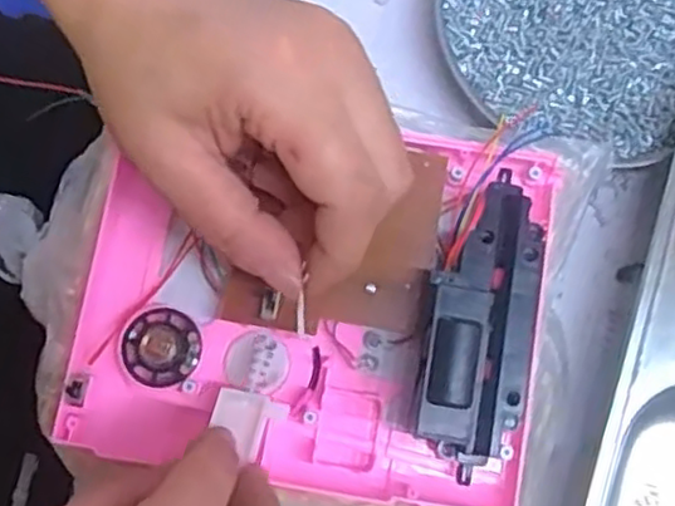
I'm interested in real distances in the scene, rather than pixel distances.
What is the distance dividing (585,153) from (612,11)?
0.077m

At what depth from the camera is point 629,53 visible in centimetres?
33.2

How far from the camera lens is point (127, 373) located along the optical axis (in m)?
0.290

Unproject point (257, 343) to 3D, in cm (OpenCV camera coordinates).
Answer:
(-3.0, 3.4, 29.7)

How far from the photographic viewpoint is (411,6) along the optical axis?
14.15 inches

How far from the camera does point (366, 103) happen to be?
0.241 metres

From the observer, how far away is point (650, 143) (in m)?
0.318

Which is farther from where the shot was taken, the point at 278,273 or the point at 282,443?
the point at 282,443

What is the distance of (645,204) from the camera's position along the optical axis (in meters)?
0.331

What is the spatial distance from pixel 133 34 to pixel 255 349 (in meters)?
0.120

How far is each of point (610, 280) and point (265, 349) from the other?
14.5 centimetres

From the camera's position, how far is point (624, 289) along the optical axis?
1.067 ft

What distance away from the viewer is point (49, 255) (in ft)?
0.983

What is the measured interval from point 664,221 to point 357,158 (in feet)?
0.469

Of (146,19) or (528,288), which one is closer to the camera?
(146,19)

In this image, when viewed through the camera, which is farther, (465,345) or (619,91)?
(619,91)

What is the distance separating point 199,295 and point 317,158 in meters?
0.100

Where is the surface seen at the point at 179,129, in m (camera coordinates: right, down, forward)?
(-0.047, -0.037, 0.240)

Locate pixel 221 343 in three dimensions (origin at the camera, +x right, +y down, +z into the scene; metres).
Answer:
(-0.043, 0.034, 0.297)

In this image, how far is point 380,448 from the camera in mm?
286

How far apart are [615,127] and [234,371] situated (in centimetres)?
18.1

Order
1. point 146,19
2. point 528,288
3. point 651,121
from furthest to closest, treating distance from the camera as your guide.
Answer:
point 651,121, point 528,288, point 146,19

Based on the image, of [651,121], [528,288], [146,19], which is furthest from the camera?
[651,121]
